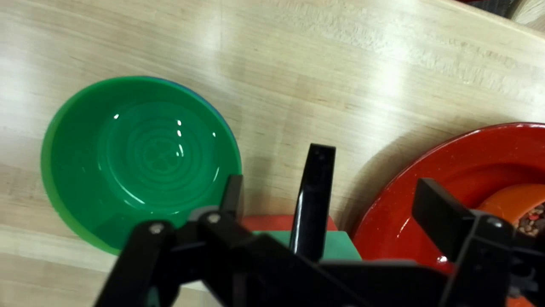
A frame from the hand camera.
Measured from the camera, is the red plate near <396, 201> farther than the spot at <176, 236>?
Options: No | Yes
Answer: Yes
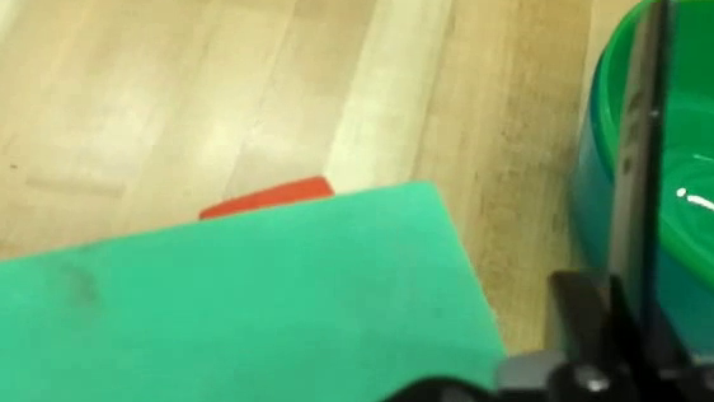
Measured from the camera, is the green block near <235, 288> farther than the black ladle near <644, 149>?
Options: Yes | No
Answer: Yes
